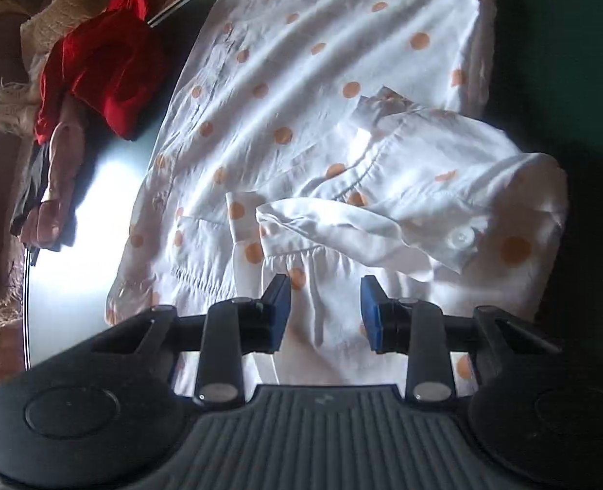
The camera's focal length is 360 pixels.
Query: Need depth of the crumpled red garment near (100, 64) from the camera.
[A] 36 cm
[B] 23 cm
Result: A
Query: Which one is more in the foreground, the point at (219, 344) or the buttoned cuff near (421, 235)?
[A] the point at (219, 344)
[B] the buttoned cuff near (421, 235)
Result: A
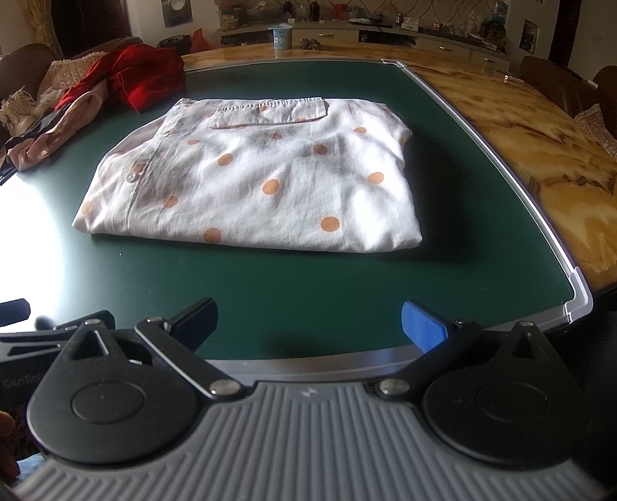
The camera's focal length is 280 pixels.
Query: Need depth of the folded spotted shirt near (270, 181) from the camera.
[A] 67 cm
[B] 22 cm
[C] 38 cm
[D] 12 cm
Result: B
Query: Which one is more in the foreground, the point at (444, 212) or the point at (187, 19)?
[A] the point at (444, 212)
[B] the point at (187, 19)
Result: A
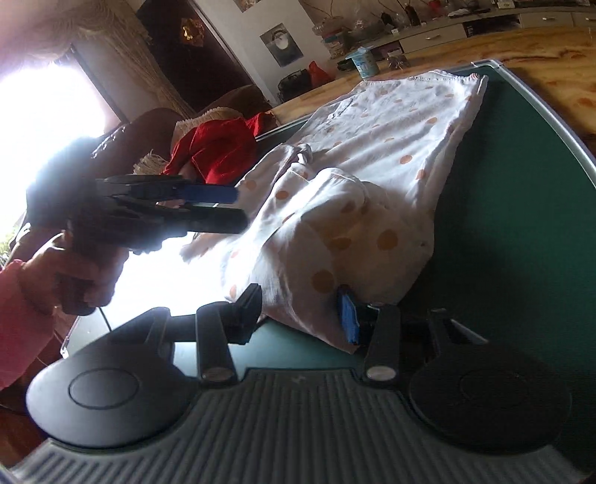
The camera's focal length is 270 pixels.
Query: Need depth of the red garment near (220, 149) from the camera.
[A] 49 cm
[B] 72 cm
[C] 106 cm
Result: A
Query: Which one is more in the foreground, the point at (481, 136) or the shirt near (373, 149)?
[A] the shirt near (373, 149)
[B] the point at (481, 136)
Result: B
